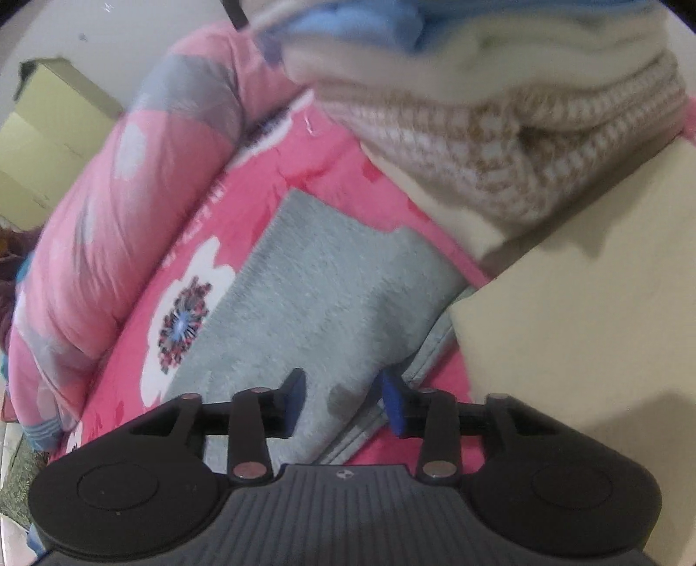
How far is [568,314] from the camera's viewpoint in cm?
11.7

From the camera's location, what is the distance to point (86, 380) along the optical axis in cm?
56.6

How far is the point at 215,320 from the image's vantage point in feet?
1.067

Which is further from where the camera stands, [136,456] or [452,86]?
[452,86]

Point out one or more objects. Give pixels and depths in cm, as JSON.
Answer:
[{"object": "rolled pink quilt", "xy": [109, 227], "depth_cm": 45.1}]

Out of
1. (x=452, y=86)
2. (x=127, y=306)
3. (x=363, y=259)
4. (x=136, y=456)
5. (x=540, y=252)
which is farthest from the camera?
(x=127, y=306)

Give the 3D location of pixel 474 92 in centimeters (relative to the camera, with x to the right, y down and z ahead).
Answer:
(4.1, -6.8, 8.4)

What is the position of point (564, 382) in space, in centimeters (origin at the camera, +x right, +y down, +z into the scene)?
(8.8, 3.3, 10.8)

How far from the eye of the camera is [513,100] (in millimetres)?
94

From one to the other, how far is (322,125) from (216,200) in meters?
0.226

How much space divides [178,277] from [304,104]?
37.6 cm

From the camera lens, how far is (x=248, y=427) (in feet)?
0.241

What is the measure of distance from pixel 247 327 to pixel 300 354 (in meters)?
0.086

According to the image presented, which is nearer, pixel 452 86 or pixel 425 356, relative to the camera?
pixel 452 86

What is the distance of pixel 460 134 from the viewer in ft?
0.362

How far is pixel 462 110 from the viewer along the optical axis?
3.99 inches

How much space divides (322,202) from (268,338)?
139 millimetres

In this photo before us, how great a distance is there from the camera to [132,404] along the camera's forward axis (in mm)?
412
